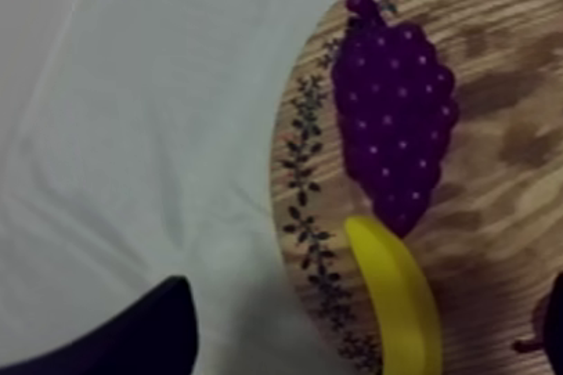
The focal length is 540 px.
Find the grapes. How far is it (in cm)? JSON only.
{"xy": [396, 110], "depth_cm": 28.0}
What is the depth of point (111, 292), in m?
0.376
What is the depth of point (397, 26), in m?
0.288
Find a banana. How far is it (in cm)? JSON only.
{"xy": [396, 318], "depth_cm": 28.4}
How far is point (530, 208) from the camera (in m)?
0.312
